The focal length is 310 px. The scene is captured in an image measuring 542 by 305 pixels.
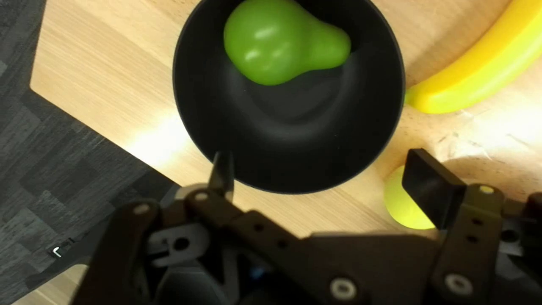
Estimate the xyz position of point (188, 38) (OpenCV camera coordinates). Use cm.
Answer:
(-6.0, -8.3, 22.2)

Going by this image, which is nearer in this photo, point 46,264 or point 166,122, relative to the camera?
point 166,122

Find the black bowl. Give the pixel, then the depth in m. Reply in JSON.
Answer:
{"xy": [296, 156], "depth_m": 0.288}

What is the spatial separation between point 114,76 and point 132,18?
0.065m

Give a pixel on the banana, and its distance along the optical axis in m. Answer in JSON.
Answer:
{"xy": [485, 67], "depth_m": 0.221}

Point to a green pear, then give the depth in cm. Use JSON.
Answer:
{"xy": [273, 42], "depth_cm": 20.3}

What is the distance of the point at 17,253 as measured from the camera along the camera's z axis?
6.747ft

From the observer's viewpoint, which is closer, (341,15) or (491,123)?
(341,15)

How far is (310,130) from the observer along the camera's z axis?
29.9cm

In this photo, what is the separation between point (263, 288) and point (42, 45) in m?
0.364

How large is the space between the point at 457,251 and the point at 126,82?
1.073ft

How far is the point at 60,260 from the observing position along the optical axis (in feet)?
4.837

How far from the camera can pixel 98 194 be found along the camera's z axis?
5.386 ft

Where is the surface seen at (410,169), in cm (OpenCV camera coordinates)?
(6.8, 0.7, 15.3)

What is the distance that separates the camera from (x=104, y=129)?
0.355 m

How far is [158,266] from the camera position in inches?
3.96

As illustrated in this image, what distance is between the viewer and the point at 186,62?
0.235 meters

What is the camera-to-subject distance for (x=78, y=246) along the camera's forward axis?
1.560 meters

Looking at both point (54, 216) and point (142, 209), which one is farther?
point (54, 216)

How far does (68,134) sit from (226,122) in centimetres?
151.5
